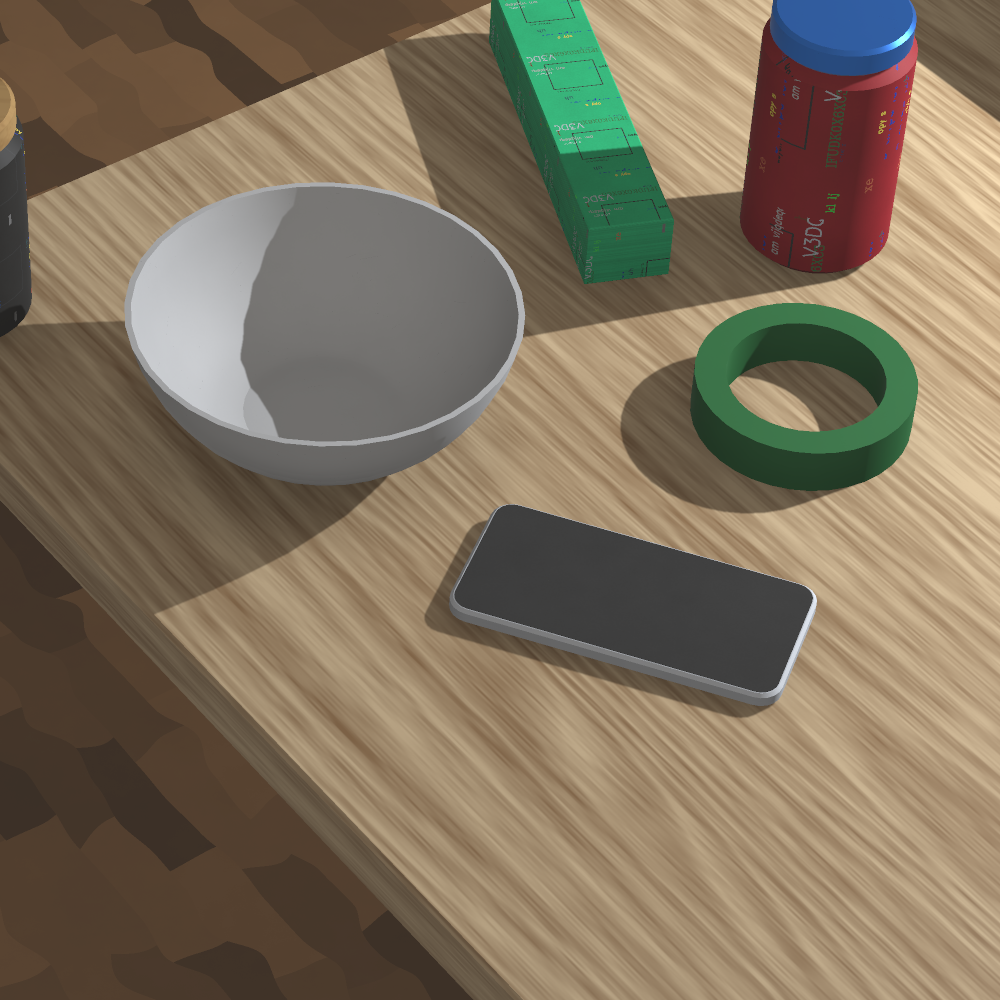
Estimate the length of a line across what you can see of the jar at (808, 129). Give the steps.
Real span ≈ 7.4 cm
Edges: (751, 123), (902, 141)
Apparent span = √((902 - 751)² + (141 - 123)²) = 152 px
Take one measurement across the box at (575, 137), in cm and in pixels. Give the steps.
Real span ≈ 5.3 cm
Edges: (534, 154), (629, 117)
Apparent span = √((629 - 534)² + (154 - 117)²) = 102 px
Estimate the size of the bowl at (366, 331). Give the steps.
Real span ≈ 17.9 cm
Edges: (130, 340), (523, 326)
Apparent span = √((523 - 130)² + (340 - 326)²) = 393 px
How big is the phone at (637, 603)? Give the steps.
Real span ≈ 15.5 cm
Edges: (469, 556), (799, 650)
Apparent span = √((799 - 469)² + (650 - 556)²) = 343 px
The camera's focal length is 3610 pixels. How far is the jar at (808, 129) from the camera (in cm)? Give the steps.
Distance from the camera = focal length × real span / apparent span = 3610 × 7.4 / 152 = 175.8 cm
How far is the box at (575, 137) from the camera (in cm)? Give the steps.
Distance from the camera = focal length × real span / apparent span = 3610 × 5.3 / 102 = 187.6 cm
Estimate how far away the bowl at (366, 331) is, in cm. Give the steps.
Distance from the camera = focal length × real span / apparent span = 3610 × 17.9 / 393 = 164.4 cm
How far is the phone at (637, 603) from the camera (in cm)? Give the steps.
Distance from the camera = focal length × real span / apparent span = 3610 × 15.5 / 343 = 163.1 cm
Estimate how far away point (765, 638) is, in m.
1.599
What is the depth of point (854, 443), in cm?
167.0
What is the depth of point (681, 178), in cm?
184.2
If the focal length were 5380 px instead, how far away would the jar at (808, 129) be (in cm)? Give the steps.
Distance from the camera = focal length × real span / apparent span = 5380 × 7.4 / 152 = 261.9 cm
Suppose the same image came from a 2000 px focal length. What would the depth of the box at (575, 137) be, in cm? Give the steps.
Distance from the camera = focal length × real span / apparent span = 2000 × 5.3 / 102 = 103.9 cm
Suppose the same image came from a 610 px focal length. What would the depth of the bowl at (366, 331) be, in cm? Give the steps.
Distance from the camera = focal length × real span / apparent span = 610 × 17.9 / 393 = 27.8 cm
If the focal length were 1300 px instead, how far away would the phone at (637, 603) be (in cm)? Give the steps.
Distance from the camera = focal length × real span / apparent span = 1300 × 15.5 / 343 = 58.7 cm
